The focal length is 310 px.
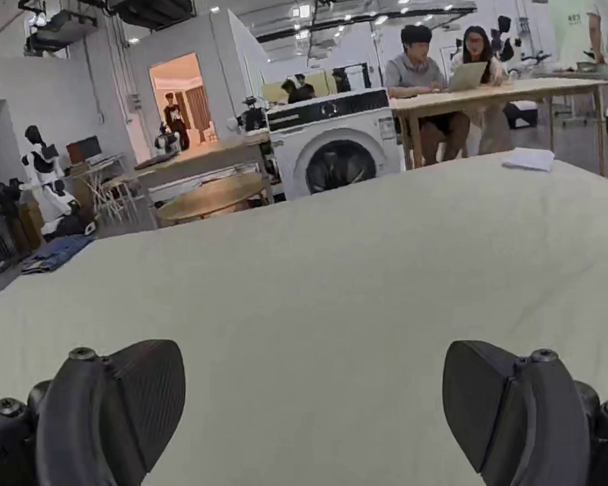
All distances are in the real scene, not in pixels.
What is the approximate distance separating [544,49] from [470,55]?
4.771 metres

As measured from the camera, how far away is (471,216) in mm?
598

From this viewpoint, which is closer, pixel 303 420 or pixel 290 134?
pixel 303 420

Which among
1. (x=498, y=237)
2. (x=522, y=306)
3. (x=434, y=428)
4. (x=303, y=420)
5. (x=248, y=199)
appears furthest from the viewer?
(x=248, y=199)

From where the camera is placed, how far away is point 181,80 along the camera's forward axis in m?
5.785

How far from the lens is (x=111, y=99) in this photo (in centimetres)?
480.8

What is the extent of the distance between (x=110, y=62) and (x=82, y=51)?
0.779m

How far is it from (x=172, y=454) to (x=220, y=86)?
6.408m

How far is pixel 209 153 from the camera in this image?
1457 millimetres

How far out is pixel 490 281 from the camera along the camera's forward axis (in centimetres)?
41.2

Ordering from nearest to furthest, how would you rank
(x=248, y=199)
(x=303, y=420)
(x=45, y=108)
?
(x=303, y=420), (x=248, y=199), (x=45, y=108)

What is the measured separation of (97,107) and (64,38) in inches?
62.42

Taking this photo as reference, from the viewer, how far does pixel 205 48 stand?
202.48 inches

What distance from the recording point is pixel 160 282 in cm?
66.3

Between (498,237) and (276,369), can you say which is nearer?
(276,369)

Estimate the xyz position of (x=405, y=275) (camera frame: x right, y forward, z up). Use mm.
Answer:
(166, 489, -56)

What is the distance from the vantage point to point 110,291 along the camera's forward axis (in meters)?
0.667

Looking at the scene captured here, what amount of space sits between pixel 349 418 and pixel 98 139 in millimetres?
6392

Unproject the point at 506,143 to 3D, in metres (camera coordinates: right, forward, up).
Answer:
(1.539, 1.933, 0.711)

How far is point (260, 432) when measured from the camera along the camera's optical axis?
0.300m

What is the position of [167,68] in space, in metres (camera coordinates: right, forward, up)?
(-2.968, 5.445, 3.623)

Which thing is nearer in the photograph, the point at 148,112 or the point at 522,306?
the point at 522,306

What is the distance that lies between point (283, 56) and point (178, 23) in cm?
298.1
